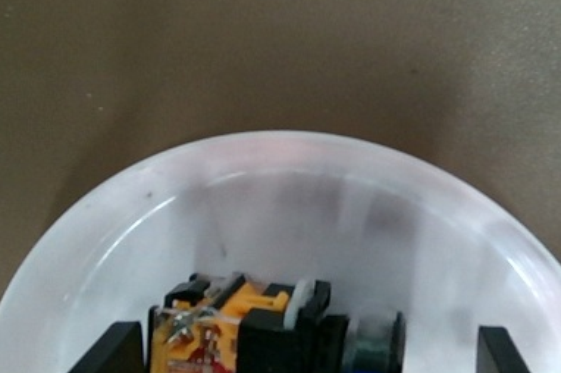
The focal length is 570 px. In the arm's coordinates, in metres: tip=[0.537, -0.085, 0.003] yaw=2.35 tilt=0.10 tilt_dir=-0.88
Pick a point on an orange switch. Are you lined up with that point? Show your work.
Orange switch: at (262, 366)
Spot straight below the gripper: (315, 339)
Gap right in the picture ≈ -0.009 m
Gap up in the picture ≈ 0.006 m, ignoring height (the point only appears below the landing spot because of the viewpoint)
Picture right, in the arm's axes = (cos(yaw), sin(yaw)) = (cos(2.35), sin(2.35)) = (-0.703, 0.711)
Picture up, in the arm's axes = (-sin(yaw), cos(yaw)) = (-0.711, -0.703)
Move = gap right × picture right + gap up × picture up = -0.009 × (-0.703, 0.711) + 0.006 × (-0.711, -0.703) = (0.002, -0.011) m
Target = tip + move = (0.537, -0.085) + (0.002, -0.011) = (0.539, -0.096) m
Length of the move = √(0.002² + (-0.011)²) = 0.011 m
Lined up (within 0.02 m)? 0.011 < 0.02, so yes
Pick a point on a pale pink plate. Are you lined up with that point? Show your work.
Pale pink plate: at (320, 162)
Spot straight below the gripper: (315, 339)
Gap right in the picture ≈ 0.003 m
Gap up in the picture ≈ 0.052 m
Picture right, in the arm's axes = (cos(yaw), sin(yaw)) = (cos(2.35), sin(2.35)) = (-0.703, 0.711)
Picture up, in the arm's axes = (-sin(yaw), cos(yaw)) = (-0.711, -0.703)
Move = gap right × picture right + gap up × picture up = 0.003 × (-0.703, 0.711) + 0.052 × (-0.711, -0.703) = (-0.039, -0.034) m
Target = tip + move = (0.537, -0.085) + (-0.039, -0.034) = (0.498, -0.119) m
Length of the move = √((-0.039)² + (-0.034)²) = 0.052 m
Lined up (within 0.02 m)? 0.052 ≥ 0.02, so no
